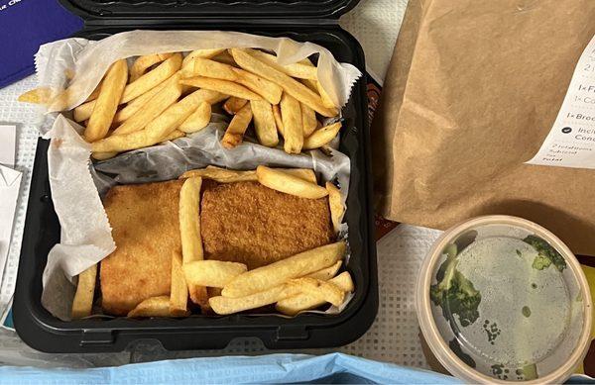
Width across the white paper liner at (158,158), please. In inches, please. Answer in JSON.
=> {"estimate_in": 8.4}
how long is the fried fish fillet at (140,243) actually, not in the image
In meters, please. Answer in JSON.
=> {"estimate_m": 0.090}
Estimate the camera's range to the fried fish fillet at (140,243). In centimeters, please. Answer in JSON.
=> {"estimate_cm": 64.8}
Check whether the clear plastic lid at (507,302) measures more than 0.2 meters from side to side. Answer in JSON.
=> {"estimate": false}
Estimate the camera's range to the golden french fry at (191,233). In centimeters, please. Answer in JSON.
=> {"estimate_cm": 63.1}
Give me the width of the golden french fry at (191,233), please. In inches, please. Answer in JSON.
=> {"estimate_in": 0.5}
